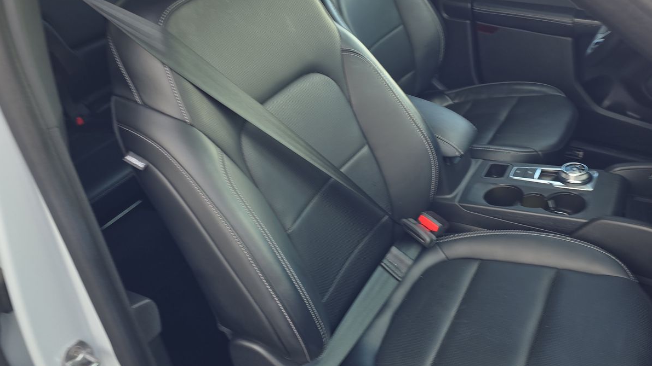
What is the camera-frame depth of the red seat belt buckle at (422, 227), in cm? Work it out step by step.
Edges: (402, 219), (432, 245)
Real size across the line of sight ≈ 7.8 cm
Size in the image = √((432 − 402)² + (245 − 219)²) = 40 px
Focal length ≈ 580 px
Depth = focal length × real size ÷ size in the image = 580 × 7.8 ÷ 40 = 113.1 cm
